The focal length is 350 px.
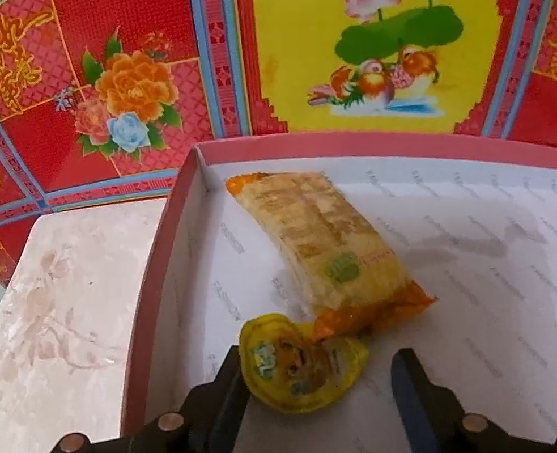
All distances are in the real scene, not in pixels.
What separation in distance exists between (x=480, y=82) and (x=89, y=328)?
232 mm

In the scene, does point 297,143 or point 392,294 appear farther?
point 297,143

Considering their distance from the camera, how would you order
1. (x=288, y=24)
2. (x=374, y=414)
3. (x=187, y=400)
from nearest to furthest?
(x=187, y=400) → (x=374, y=414) → (x=288, y=24)

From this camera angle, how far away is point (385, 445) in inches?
4.00

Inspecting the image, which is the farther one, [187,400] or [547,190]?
[547,190]

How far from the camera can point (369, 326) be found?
121 millimetres

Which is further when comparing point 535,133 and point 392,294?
point 535,133

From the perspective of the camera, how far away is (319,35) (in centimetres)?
13.7

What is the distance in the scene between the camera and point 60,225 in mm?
197

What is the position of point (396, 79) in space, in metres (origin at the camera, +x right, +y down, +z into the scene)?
(0.055, -0.074, 0.152)

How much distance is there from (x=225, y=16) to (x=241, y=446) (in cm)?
17.2

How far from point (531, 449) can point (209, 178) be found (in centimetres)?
18.4

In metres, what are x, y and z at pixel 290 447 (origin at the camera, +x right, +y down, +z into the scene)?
(0.003, 0.078, 0.105)

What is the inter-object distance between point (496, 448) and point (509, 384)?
2.90 inches

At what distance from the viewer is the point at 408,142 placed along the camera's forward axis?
0.17m

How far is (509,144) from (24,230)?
34.4cm

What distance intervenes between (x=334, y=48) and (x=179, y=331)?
141 mm

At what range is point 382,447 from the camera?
0.333ft

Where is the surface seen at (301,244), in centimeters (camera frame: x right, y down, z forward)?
(0.9, 0.7, 13.7)

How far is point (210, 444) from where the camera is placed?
0.224 ft

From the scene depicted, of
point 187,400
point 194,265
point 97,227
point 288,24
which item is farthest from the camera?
point 97,227

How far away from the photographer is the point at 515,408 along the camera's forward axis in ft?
0.33

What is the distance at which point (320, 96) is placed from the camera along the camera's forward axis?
0.528 feet
